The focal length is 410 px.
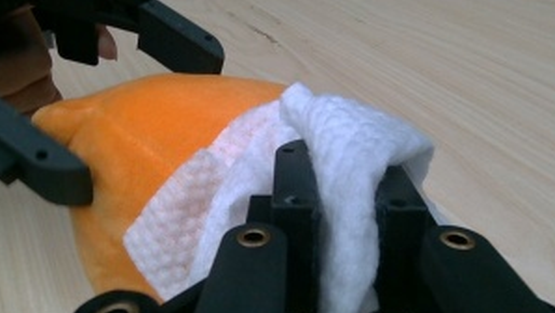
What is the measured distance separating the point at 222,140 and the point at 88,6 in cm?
10.4

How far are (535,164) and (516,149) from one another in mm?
14

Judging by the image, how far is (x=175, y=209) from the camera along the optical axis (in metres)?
0.100

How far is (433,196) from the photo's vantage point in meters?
0.226

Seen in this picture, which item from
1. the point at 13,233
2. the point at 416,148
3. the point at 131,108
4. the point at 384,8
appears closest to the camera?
the point at 416,148

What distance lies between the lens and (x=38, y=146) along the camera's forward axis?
4.62 inches

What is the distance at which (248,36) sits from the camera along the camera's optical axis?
386mm

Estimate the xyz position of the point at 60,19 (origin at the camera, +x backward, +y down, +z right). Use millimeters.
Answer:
(-175, -59, -93)

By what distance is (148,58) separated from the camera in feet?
1.244

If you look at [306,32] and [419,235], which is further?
[306,32]

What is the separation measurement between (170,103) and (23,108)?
0.362 feet

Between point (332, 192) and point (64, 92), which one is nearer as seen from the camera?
point (332, 192)

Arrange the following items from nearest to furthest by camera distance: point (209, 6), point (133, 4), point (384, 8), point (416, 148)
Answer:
point (416, 148) → point (133, 4) → point (384, 8) → point (209, 6)

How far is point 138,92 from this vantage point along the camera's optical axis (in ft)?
0.416

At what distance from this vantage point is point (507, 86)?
28.6 centimetres

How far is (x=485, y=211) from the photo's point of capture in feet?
0.704

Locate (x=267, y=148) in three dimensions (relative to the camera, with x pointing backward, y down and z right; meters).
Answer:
(-0.102, -0.002, -0.003)

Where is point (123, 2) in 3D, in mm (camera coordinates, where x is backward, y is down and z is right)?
(-163, -62, -62)

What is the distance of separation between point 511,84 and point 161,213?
28.0 cm

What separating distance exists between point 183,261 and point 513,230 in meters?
0.179

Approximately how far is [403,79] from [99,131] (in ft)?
0.811

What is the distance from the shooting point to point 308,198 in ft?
0.251
